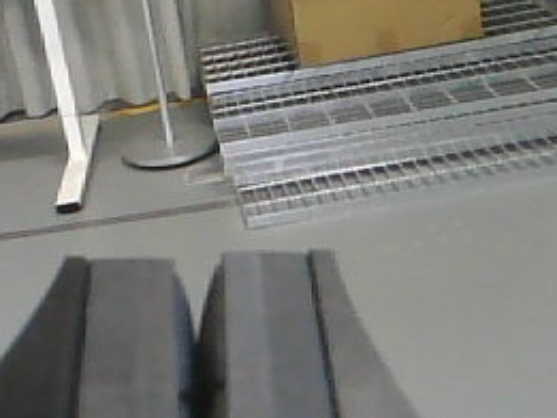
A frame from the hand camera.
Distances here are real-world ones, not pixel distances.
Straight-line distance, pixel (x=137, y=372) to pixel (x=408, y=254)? 7.0 feet
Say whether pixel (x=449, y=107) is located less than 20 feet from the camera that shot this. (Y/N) Y
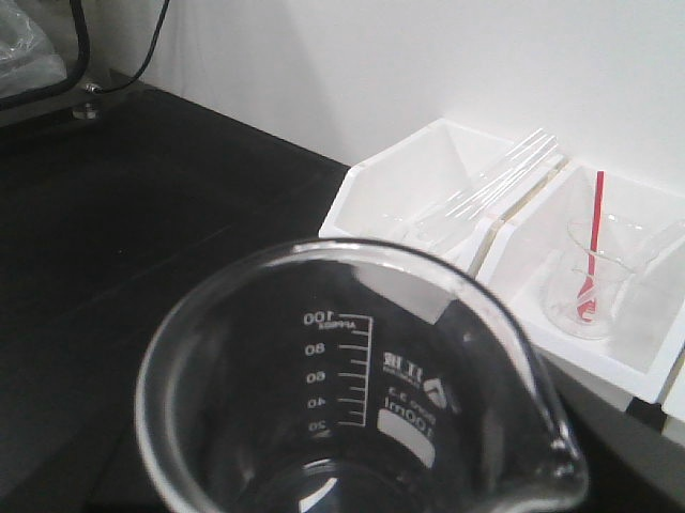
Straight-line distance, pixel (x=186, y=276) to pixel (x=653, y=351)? 1.4 feet
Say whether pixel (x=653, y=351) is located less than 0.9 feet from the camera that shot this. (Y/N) N
